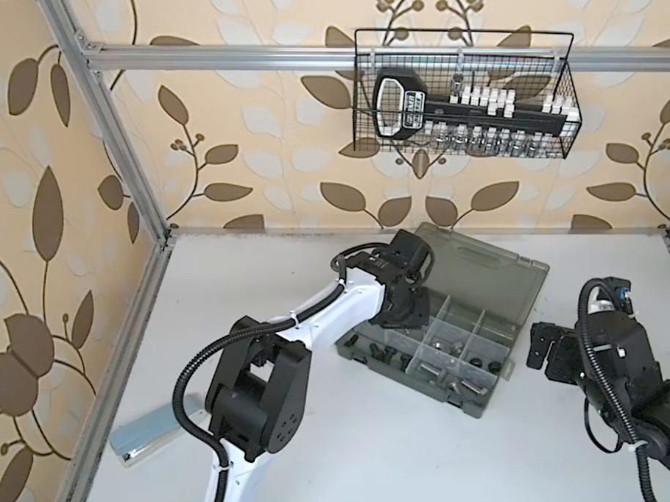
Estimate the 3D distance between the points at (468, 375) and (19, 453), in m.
0.722
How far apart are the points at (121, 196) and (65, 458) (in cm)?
52.5
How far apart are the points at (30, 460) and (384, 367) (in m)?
0.581
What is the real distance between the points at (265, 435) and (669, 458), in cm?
40.1
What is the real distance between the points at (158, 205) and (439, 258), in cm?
63.9
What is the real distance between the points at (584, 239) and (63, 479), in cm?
112.0
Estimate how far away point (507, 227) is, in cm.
125.5
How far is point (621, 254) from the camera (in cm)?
118.2
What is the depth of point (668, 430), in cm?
51.5
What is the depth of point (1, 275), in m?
0.777
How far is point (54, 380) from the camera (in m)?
0.891
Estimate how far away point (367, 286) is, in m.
0.700
